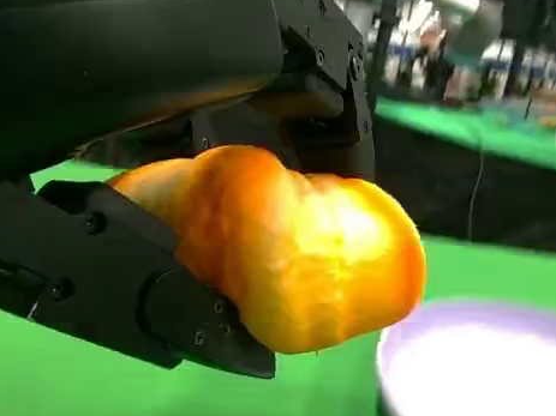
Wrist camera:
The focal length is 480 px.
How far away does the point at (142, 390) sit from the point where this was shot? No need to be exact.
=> 0.23 meters.
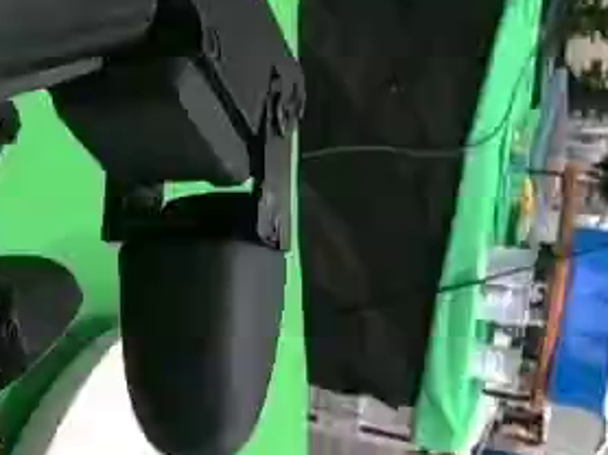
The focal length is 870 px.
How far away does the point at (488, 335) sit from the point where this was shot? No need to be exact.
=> 1.16 meters.
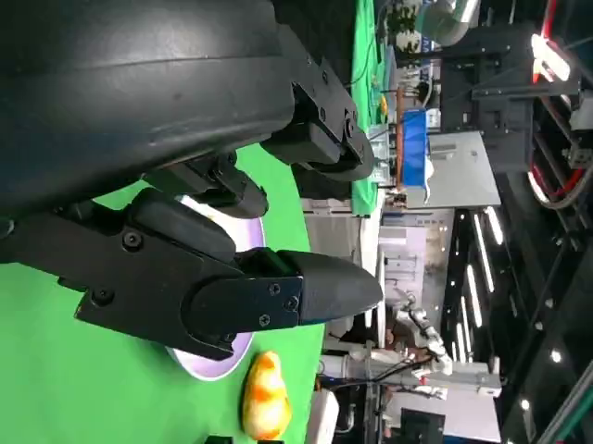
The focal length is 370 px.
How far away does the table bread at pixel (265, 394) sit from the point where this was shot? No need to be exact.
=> 0.42 meters.
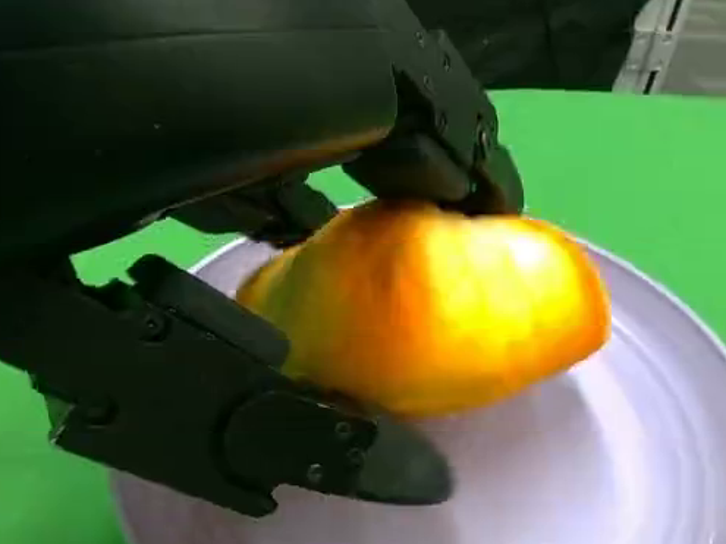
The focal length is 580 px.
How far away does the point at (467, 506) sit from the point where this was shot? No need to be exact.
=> 0.16 meters.
